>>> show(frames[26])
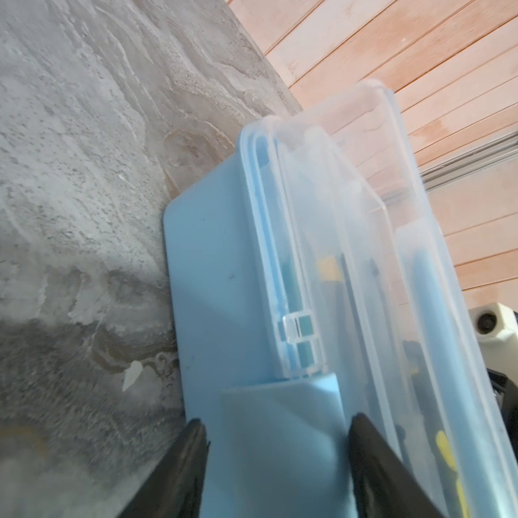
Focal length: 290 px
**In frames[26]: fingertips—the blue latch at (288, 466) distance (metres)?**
About 0.010 metres.

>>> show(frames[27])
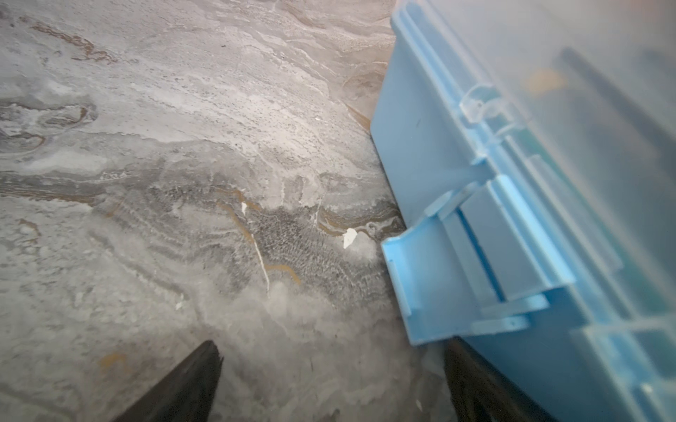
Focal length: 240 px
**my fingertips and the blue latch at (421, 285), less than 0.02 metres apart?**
Nope.

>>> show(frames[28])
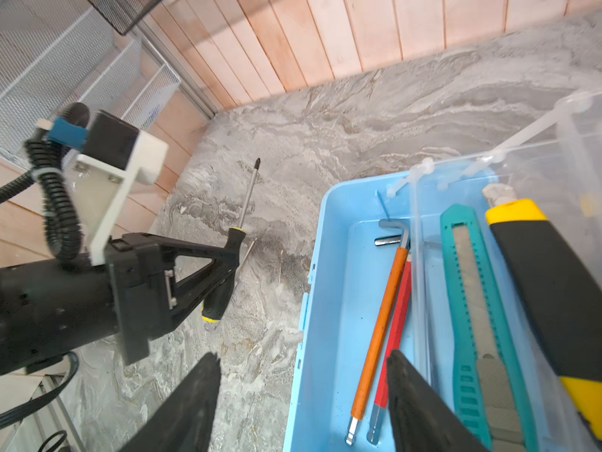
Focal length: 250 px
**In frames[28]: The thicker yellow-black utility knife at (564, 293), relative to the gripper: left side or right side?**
Right.

